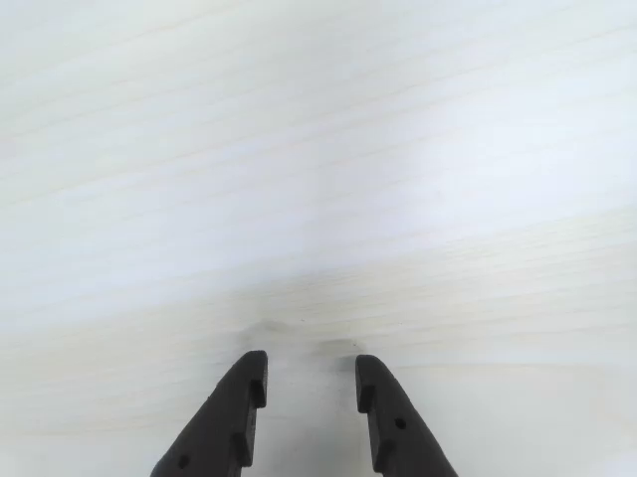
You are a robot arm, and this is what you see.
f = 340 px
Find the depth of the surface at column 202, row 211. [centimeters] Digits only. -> 13.8
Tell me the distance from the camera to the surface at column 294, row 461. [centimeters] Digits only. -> 13.5
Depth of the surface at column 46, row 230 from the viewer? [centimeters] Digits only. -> 14.9
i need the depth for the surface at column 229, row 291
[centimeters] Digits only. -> 13.7
